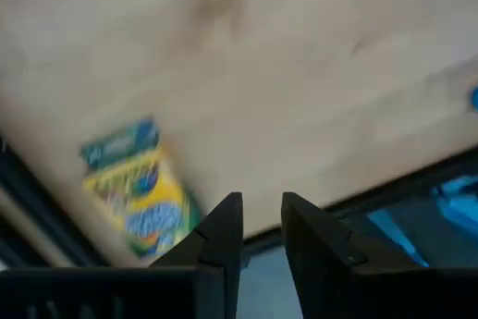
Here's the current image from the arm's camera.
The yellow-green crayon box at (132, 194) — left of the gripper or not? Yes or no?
yes
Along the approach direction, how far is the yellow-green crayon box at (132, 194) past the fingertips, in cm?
about 13.0 centimetres
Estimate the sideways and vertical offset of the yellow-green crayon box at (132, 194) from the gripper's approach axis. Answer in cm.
left by 9.5 centimetres and down by 6.2 centimetres
